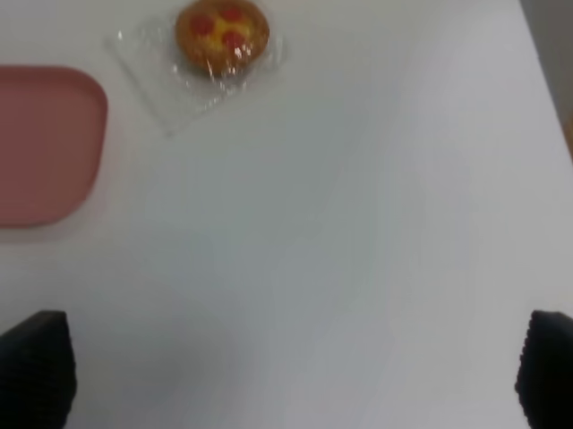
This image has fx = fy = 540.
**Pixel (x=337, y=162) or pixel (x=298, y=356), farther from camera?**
pixel (x=337, y=162)

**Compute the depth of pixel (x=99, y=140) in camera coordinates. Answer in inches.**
~15.8 inches

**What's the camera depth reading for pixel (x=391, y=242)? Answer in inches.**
~14.9 inches

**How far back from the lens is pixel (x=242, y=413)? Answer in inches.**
~12.7 inches

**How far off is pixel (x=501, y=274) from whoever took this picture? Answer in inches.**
~14.7 inches

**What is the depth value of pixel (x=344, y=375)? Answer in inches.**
~13.2 inches

